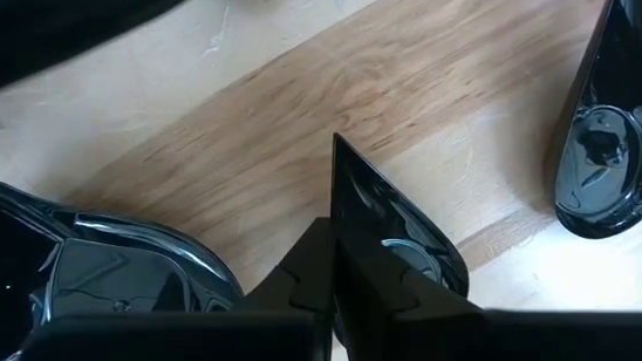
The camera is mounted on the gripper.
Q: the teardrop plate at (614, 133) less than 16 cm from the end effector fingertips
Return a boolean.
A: True
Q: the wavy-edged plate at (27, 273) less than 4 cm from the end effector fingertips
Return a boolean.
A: False
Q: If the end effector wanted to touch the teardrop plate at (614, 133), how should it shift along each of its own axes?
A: Right by 9.2 cm / up by 2.6 cm / forward by 2.3 cm
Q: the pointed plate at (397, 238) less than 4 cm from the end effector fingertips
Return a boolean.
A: True
